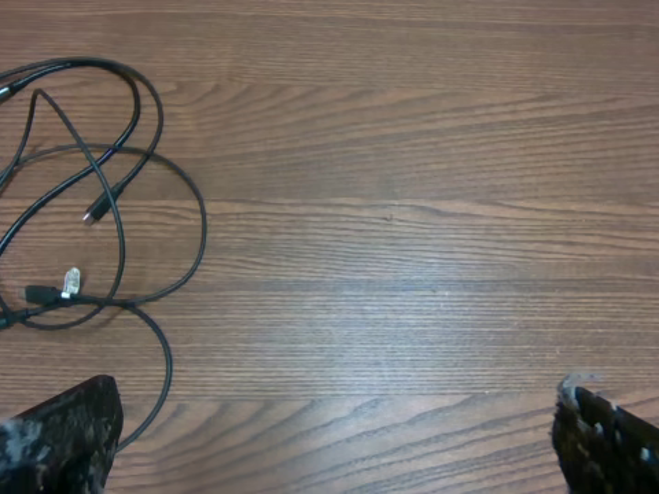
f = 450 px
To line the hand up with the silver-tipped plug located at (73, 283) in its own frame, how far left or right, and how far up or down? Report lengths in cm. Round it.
Move the gripper 20 cm to the left and 10 cm down.

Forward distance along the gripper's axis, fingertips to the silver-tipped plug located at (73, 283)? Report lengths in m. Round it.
It's 0.21 m.

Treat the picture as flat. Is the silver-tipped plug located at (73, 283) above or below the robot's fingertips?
In the picture, the silver-tipped plug located at (73, 283) is above the robot's fingertips.

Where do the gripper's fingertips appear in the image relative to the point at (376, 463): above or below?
The gripper's fingertips appear above the point at (376, 463) in the image.

